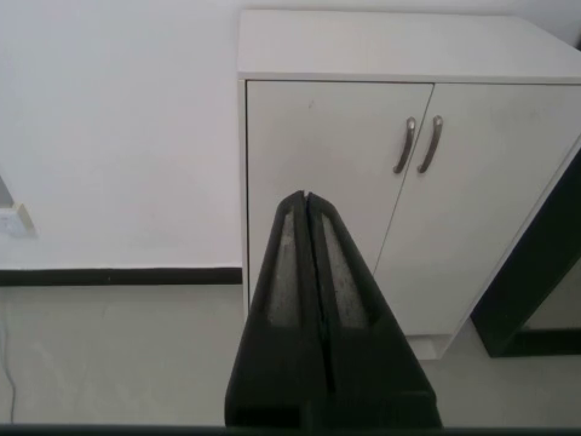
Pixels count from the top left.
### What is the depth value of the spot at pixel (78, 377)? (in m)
Roughly 1.038 m.

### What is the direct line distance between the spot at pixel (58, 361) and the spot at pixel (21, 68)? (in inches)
I get 30.0 in.

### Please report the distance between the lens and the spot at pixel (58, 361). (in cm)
It's 106.0 cm away.

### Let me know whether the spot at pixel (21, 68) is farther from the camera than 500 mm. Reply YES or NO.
YES

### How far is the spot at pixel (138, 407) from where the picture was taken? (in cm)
100.1 cm.

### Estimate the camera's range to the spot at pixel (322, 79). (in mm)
Depth: 528 mm.

